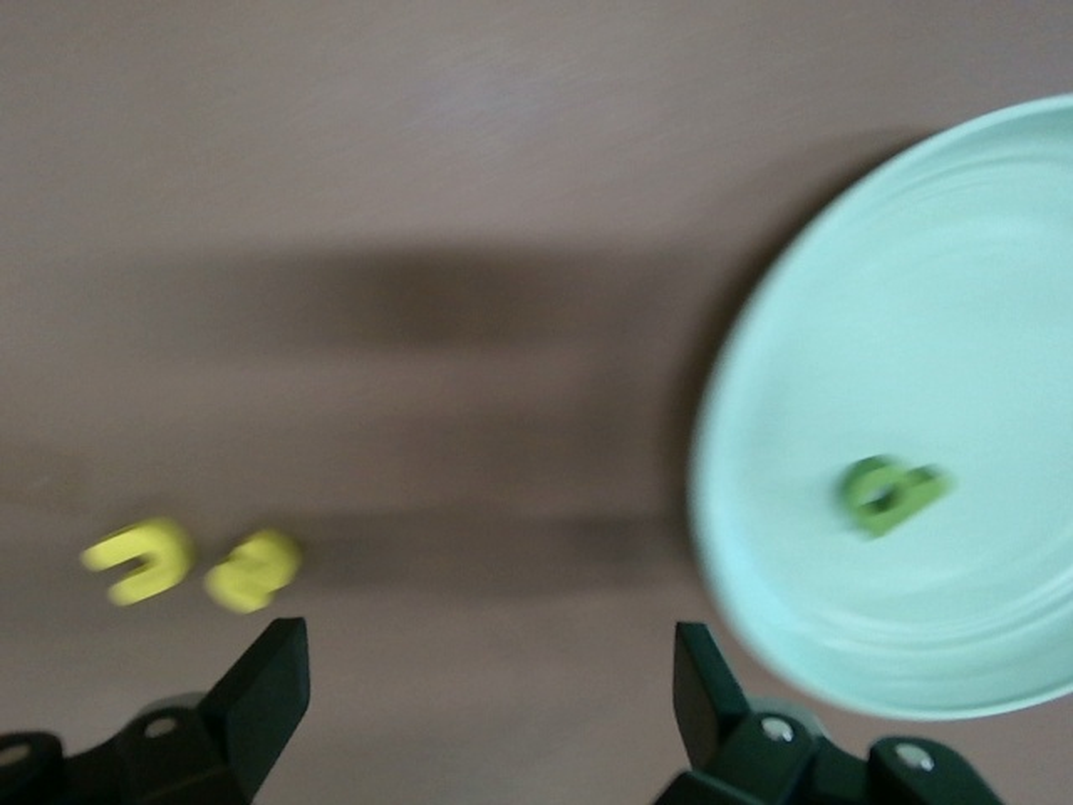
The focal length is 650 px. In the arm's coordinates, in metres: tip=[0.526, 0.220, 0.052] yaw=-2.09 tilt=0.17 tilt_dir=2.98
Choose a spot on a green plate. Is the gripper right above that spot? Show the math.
Green plate: pixel (1006, 302)
Where the gripper would land: (496, 536)
Offset right in the image ~ 0.161 m
Offset up in the image ~ 0.076 m
Image right, in the arm's axes = (cos(yaw), sin(yaw)) = (cos(-2.09), sin(-2.09)) = (-0.496, -0.868)
Image up, in the arm's axes = (-sin(yaw), cos(yaw)) = (0.868, -0.496)
Move = offset right * image right + offset up * image up = 0.161 * (-0.496, -0.868) + 0.076 * (0.868, -0.496) = (-0.014, -0.177) m
Target = tip + move = (0.526, 0.220) + (-0.014, -0.177) = (0.512, 0.043) m
Length of the move = sqrt((-0.014)**2 + (-0.177)**2) = 0.178 m
Lined up (within 0.02 m)? 0.178 >= 0.02, so no
